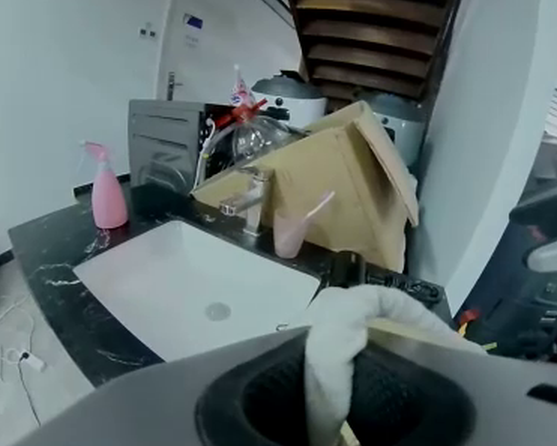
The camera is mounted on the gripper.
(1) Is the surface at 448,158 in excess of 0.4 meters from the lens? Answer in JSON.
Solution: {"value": true}
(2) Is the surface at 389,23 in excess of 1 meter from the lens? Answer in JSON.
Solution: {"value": true}
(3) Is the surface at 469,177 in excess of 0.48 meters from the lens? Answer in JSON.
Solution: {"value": true}
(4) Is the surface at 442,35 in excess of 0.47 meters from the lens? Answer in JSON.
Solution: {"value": true}
